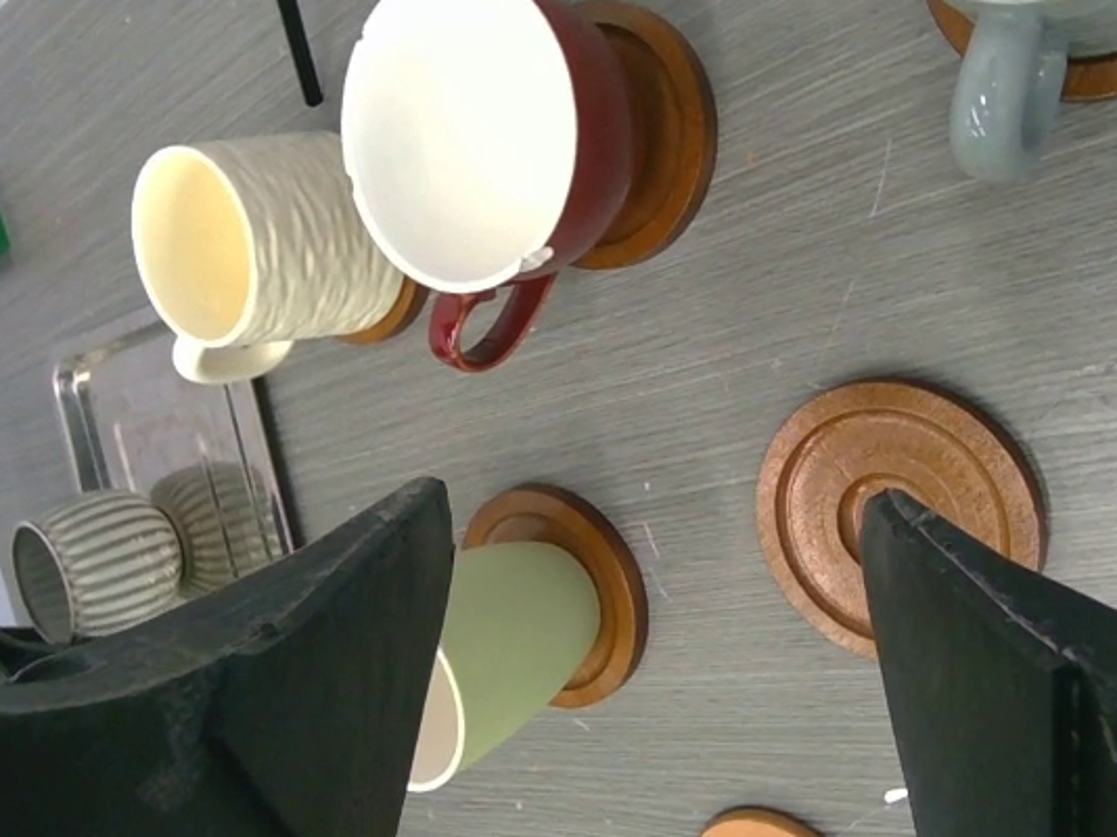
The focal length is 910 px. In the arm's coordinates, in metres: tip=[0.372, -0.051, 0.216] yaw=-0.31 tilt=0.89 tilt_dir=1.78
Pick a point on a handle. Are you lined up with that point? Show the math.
Handle: pixel (1013, 63)
Going straight down, the gripper lands at: (963, 370)
Error right in the picture ≈ 0.030 m
Error up in the picture ≈ 0.086 m
Picture right, in the arm's axes = (cos(yaw), sin(yaw)) = (cos(-0.31), sin(-0.31)) = (0.952, -0.305)
Picture up, in the arm's axes = (-sin(yaw), cos(yaw)) = (0.305, 0.952)
Move = error right × picture right + error up × picture up = 0.030 × (0.952, -0.305) + 0.086 × (0.305, 0.952) = (0.055, 0.073) m
Goal = tip + move = (0.372, -0.051) + (0.055, 0.073) = (0.427, 0.022) m
Distance to move = √(0.055² + 0.073²) = 0.091 m
Lined up (within 0.02 m)? 0.091 ≥ 0.02, so no
